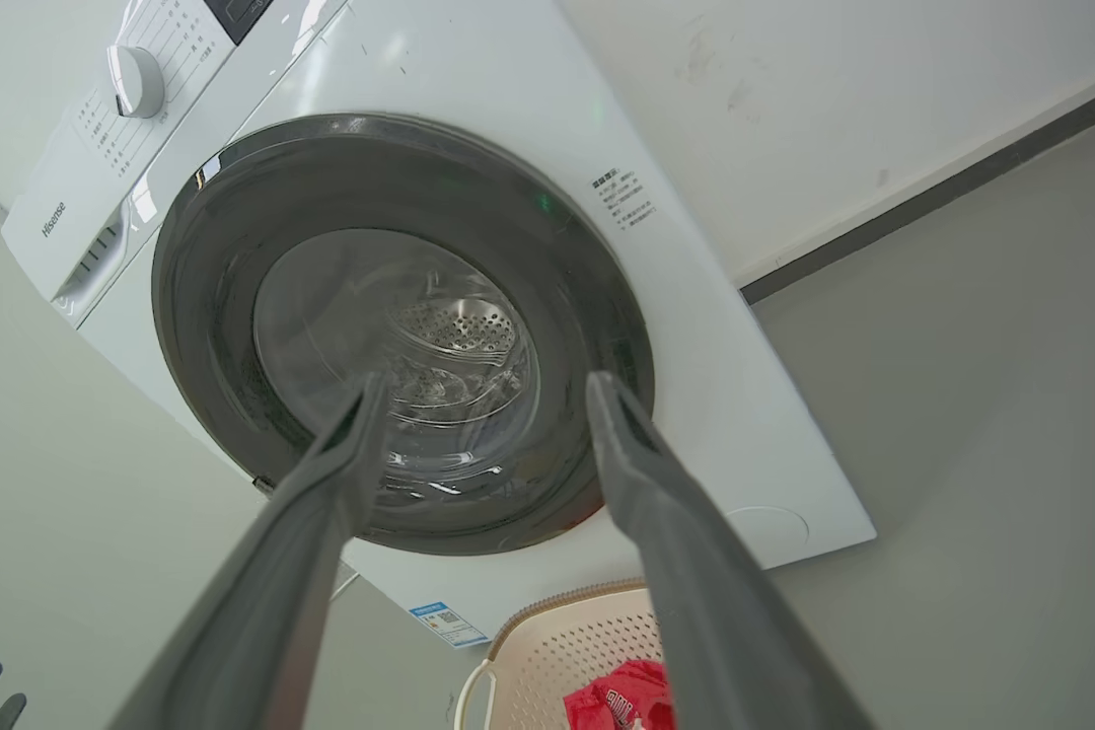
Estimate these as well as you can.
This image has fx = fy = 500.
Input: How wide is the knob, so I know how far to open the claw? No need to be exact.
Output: 0.04m
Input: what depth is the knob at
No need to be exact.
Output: 0.39m
